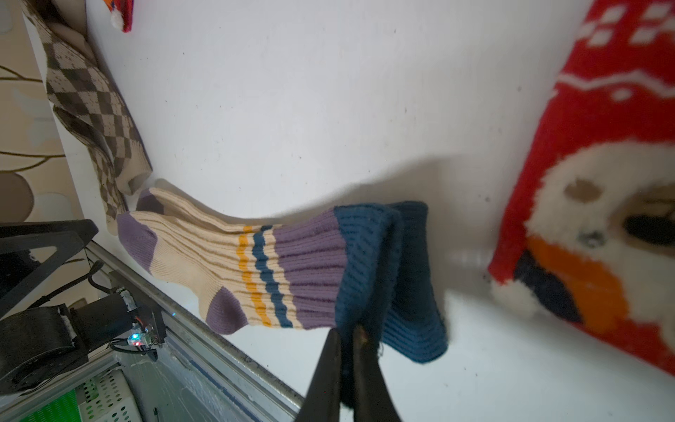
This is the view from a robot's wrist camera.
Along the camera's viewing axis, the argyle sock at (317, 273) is 14.0 cm out.
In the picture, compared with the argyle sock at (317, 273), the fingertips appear lower.
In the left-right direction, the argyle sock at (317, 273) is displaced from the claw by 1.3 cm left.
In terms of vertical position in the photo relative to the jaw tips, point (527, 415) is further down.
